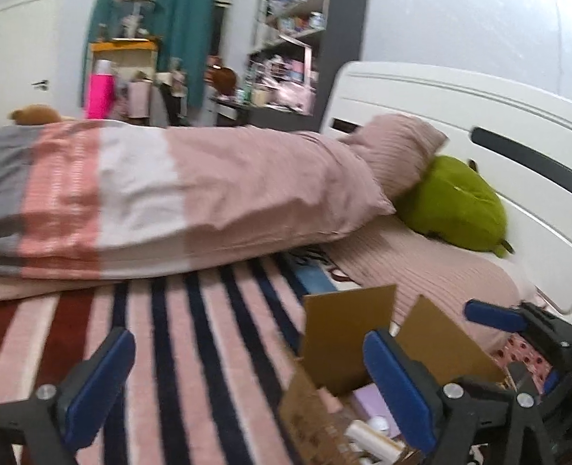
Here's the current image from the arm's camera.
Which is more close to camera, the striped blanket located at (x=179, y=377) or the point at (x=236, y=61)? Answer n/a if you can't see it.
Answer: The striped blanket located at (x=179, y=377)
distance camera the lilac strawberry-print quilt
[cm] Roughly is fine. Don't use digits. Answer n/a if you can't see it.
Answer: n/a
Find the real distance, not the image one, between the folded duvet located at (x=131, y=200) and the point at (x=173, y=229). [cm] Roughly is fine. Don't use digits. Answer n/a if you can't see it.
Answer: Ten centimetres
How far is the green plush from me, looking through this camera in cm? Roughly is fine. Don't use digits. Answer n/a if you can't see it.
Answer: Sixty-five centimetres
I want to know how far the point at (x=248, y=377) is from the camera. [cm] Roughly is fine. Don't use digits.
Answer: Thirty-seven centimetres
Verify: the point at (x=253, y=270) has smaller depth from the camera than the point at (x=160, y=200). Answer yes or no.
Answer: No
